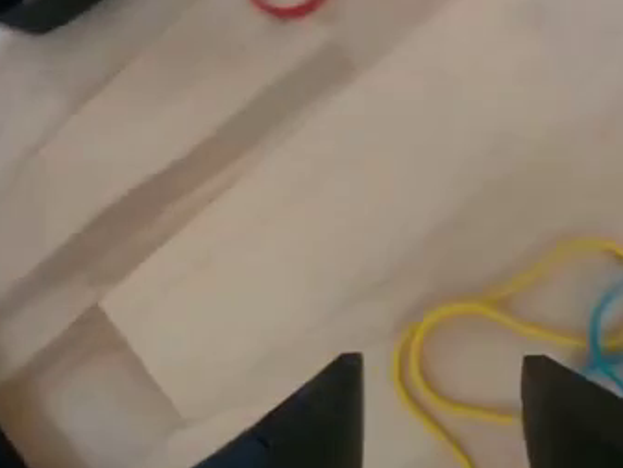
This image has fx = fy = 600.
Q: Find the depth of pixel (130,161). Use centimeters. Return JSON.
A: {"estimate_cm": 18.3}
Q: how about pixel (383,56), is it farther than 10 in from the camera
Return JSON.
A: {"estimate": false}
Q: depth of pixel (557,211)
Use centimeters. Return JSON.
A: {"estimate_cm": 15.1}
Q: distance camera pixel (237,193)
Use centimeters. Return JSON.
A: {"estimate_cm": 17.5}
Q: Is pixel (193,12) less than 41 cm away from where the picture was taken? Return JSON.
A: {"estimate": true}
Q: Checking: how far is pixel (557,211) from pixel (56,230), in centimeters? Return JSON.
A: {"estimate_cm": 14.7}
